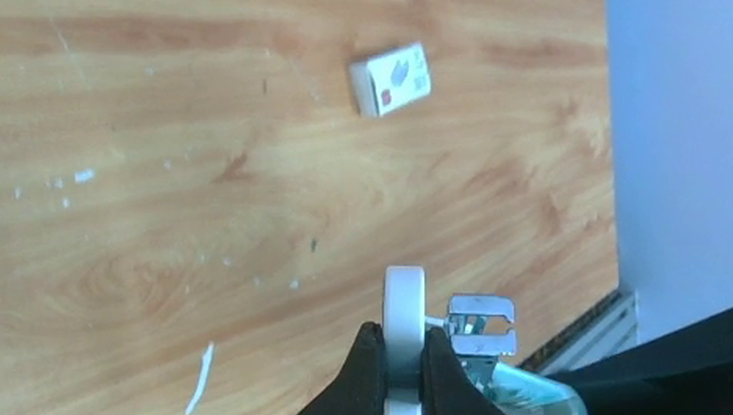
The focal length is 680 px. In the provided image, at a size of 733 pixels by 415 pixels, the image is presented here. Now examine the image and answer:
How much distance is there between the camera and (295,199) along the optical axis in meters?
0.363

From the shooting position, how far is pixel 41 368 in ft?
0.858

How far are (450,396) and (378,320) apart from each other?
1.052 ft

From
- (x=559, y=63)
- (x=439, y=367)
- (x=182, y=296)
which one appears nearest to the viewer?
(x=439, y=367)

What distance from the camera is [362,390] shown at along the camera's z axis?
0.332 feet

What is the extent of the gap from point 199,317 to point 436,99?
22.9 centimetres

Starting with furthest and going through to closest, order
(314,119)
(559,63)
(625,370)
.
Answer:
(559,63)
(314,119)
(625,370)

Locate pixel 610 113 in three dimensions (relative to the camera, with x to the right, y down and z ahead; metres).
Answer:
(0.260, -0.100, 0.714)

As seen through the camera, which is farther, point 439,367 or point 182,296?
point 182,296

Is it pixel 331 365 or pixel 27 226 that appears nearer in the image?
pixel 27 226

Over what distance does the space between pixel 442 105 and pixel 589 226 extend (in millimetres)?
288

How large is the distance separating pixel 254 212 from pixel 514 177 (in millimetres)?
275

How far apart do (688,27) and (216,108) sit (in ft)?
1.827

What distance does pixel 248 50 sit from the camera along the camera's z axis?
0.340 meters

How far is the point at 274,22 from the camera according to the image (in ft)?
1.158

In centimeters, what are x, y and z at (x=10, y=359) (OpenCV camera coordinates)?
(-13.1, 5.6, 25.3)

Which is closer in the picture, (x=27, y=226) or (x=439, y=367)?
(x=439, y=367)

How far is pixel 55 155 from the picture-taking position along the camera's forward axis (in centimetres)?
26.7

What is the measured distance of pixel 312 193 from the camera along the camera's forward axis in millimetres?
373

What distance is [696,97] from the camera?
0.693 m

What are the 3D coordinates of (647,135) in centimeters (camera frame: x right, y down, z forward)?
(30.9, -7.9, 72.9)

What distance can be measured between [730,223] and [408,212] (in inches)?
17.42

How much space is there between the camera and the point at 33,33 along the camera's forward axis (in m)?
0.262
